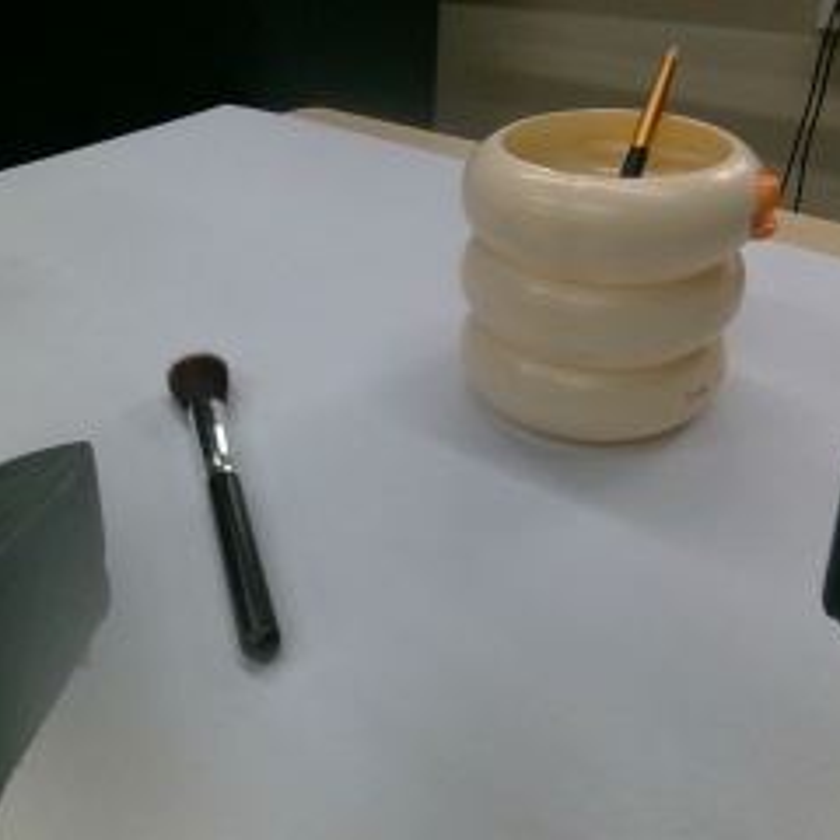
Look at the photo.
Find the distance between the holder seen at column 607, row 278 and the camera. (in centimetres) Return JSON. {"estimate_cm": 23.8}
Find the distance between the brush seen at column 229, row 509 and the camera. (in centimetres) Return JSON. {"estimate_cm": 24.7}
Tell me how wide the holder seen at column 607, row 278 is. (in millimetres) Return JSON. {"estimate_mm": 94}
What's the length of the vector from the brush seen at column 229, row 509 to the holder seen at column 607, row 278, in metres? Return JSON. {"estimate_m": 0.141}
